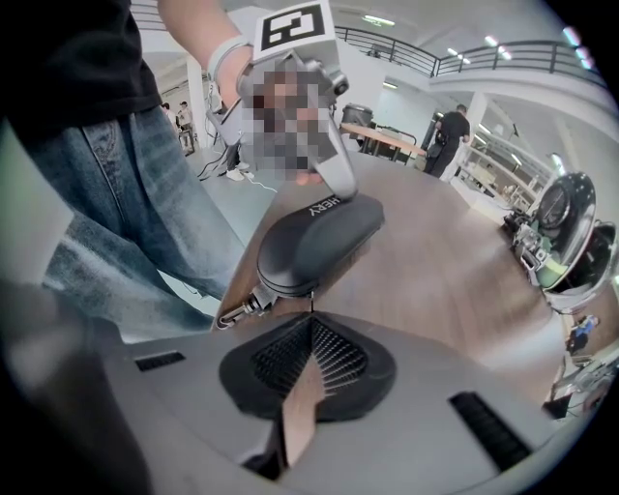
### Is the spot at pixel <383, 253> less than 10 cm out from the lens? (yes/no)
No

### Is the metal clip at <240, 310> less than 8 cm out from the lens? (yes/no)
No

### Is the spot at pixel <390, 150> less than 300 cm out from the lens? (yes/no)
Yes

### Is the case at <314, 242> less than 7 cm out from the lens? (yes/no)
No

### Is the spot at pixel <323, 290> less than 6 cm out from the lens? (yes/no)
No

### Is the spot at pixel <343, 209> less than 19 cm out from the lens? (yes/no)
Yes

